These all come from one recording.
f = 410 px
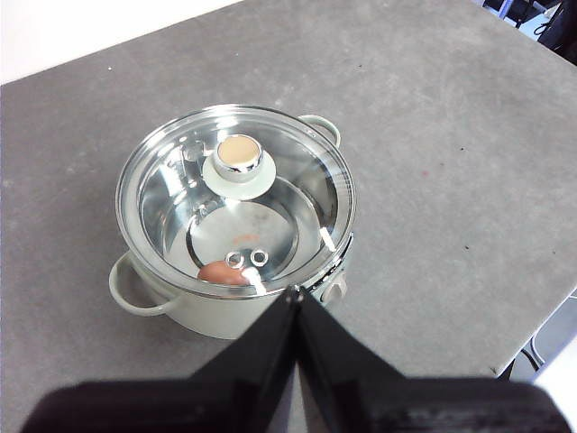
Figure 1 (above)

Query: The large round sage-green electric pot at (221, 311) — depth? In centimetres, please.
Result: 37.8 cm
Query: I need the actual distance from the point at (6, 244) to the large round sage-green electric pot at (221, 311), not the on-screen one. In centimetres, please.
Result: 33.0 cm
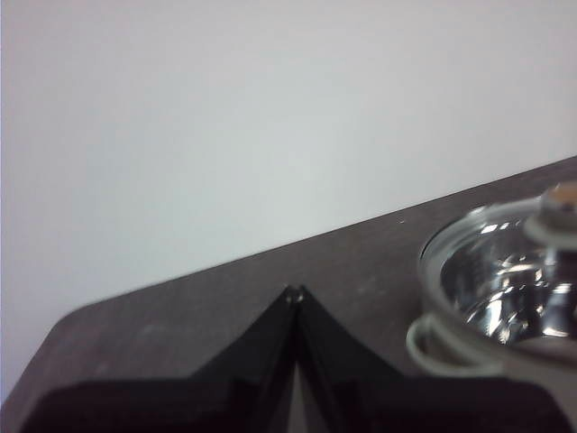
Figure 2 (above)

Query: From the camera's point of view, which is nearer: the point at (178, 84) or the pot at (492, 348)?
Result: the pot at (492, 348)
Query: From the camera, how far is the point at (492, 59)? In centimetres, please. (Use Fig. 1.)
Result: 80.3 cm
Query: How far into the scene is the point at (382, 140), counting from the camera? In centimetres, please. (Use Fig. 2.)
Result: 77.6 cm
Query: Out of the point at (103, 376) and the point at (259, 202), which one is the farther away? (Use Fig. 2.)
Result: the point at (259, 202)
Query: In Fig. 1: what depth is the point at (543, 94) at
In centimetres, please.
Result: 75.6 cm
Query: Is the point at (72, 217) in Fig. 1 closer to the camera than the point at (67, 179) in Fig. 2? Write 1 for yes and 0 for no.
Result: 1
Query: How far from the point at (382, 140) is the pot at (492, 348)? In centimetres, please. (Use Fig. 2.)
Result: 55.9 cm
